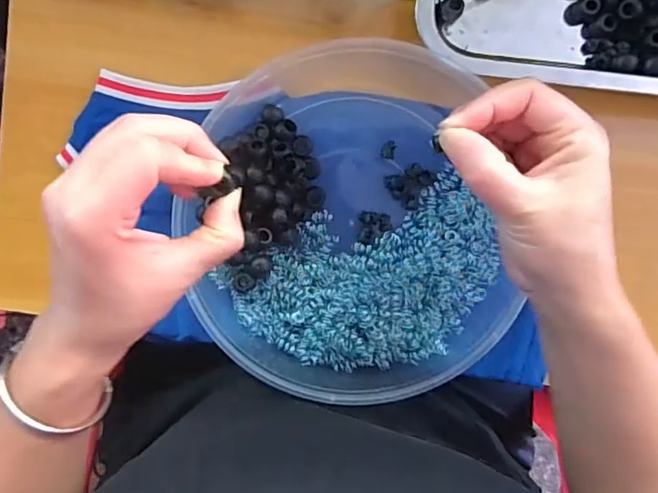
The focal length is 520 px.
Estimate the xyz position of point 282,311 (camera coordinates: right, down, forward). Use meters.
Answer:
(-0.032, 0.046, 0.363)

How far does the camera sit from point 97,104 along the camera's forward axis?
34.7 cm

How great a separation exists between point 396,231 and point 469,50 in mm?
133

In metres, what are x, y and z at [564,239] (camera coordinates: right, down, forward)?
(0.108, -0.003, 0.246)

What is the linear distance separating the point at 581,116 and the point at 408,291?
15.2 cm

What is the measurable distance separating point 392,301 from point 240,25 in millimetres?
234

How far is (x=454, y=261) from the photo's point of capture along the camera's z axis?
0.357 metres

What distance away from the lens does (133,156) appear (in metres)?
0.202

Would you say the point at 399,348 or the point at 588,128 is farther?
the point at 399,348

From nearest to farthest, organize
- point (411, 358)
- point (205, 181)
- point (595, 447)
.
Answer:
point (205, 181)
point (595, 447)
point (411, 358)

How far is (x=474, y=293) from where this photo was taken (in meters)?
0.359

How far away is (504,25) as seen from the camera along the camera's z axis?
1.178ft

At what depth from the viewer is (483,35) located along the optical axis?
359mm

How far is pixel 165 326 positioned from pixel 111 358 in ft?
0.407

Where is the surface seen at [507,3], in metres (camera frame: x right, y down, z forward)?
(0.121, -0.165, 0.362)

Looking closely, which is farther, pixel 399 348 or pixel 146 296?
pixel 399 348

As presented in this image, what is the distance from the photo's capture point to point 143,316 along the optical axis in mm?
240

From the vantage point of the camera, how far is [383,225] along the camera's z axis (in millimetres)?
365

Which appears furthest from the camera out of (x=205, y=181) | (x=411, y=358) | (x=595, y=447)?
(x=411, y=358)

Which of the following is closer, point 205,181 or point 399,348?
point 205,181

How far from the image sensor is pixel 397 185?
1.181 feet

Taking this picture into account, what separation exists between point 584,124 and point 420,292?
0.485 ft

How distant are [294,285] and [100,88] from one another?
189 millimetres
